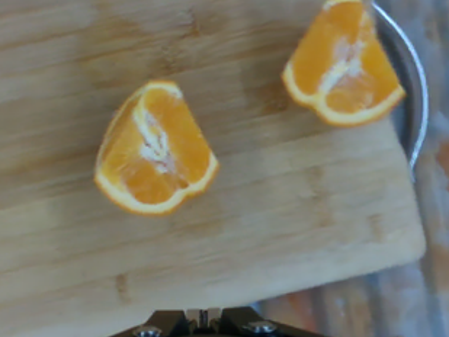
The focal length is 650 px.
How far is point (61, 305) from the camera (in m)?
0.43
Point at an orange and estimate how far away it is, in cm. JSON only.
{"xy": [339, 74], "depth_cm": 40.2}
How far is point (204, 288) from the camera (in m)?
0.43
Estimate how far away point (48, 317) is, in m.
0.42
